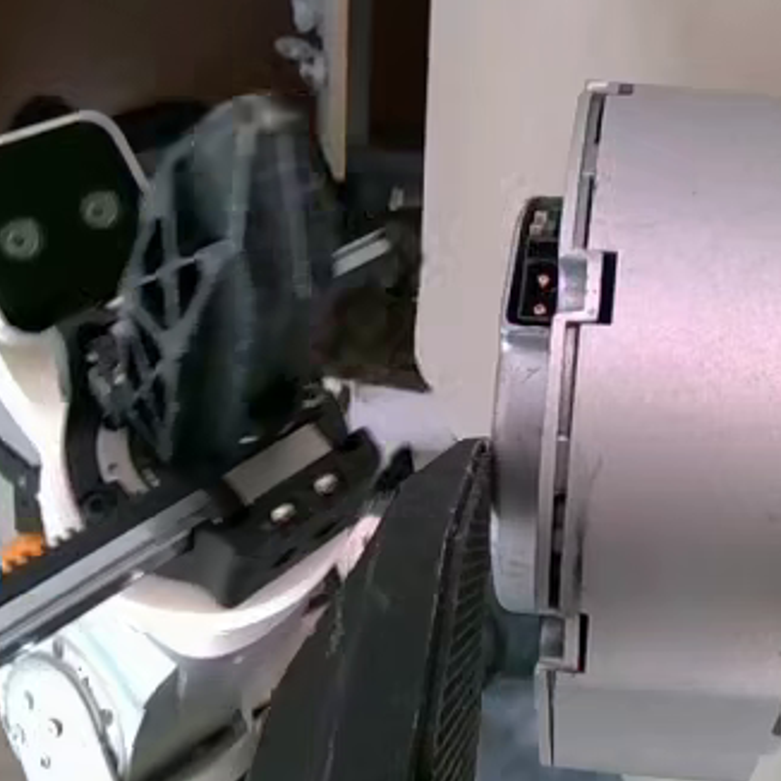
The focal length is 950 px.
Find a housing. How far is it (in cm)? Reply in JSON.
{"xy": [695, 425], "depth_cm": 8.5}
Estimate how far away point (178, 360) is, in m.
0.13
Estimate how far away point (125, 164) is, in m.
0.20
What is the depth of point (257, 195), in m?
0.11
